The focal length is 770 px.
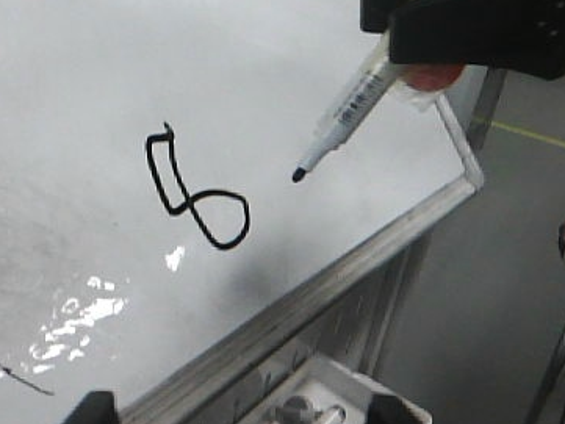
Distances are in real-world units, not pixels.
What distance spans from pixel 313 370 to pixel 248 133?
25.3 centimetres

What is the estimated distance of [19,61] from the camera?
12.50 inches

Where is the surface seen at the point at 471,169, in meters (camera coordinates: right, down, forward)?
(0.154, -0.034, 0.637)

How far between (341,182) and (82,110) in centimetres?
19.6

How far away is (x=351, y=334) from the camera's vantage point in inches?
26.84

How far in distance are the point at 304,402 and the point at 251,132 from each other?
0.23 meters

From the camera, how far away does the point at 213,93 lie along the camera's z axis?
1.352 ft

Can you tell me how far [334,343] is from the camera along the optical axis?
2.129 ft

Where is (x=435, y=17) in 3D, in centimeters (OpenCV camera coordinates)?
(5.7, -7.2, 29.2)

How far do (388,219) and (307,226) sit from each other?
94mm

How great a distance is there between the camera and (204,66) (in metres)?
0.41

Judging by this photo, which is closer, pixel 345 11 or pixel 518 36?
pixel 518 36

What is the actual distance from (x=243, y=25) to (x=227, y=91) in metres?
0.05

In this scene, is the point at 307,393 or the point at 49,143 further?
the point at 307,393

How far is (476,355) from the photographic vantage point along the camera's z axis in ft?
6.11

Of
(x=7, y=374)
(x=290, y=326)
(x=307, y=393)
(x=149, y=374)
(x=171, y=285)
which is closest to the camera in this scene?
(x=7, y=374)

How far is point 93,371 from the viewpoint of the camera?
29.9 centimetres

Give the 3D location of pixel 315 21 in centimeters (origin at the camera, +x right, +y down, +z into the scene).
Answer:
(2.2, -12.6, 51.6)

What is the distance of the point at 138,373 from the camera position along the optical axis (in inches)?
12.44

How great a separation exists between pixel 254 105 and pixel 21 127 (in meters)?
0.16

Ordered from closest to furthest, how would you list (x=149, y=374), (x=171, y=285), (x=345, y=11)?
(x=149, y=374) → (x=171, y=285) → (x=345, y=11)

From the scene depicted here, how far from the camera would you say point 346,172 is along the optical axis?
0.49 m
